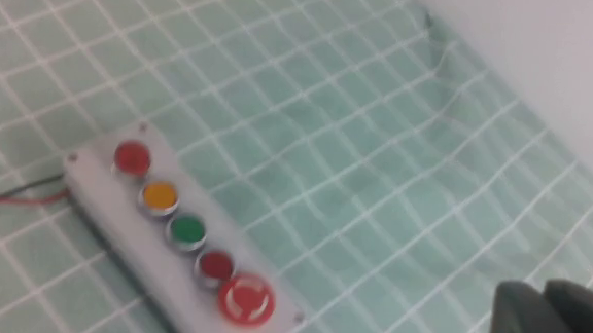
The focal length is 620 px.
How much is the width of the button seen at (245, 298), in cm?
4 cm
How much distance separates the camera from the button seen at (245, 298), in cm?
44 cm
